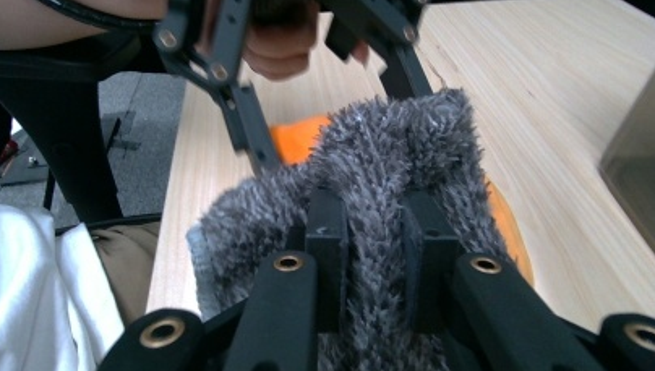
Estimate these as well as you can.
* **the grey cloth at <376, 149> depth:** 85 millimetres.
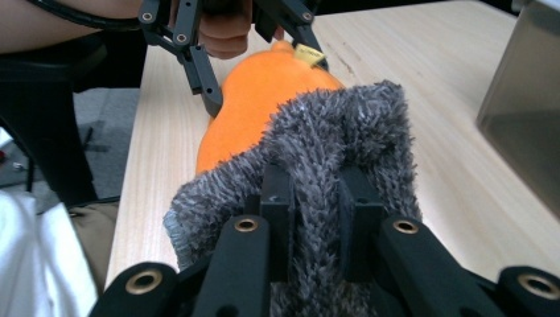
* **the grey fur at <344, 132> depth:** 84 millimetres.
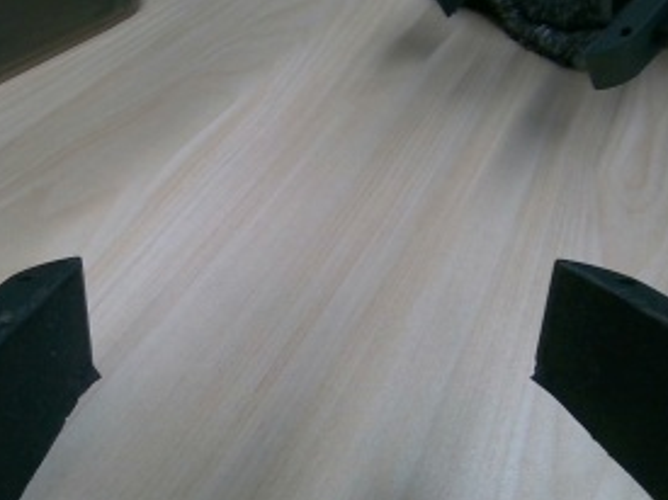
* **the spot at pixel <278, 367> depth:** 152 millimetres.
